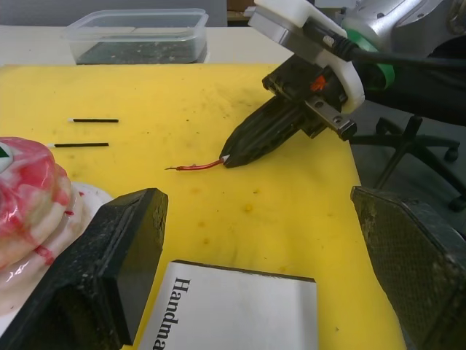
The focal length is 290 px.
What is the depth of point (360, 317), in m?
0.158
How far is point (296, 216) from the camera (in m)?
0.211
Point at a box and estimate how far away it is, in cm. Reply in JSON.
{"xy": [211, 308], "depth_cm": 15.3}
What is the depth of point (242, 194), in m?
0.228
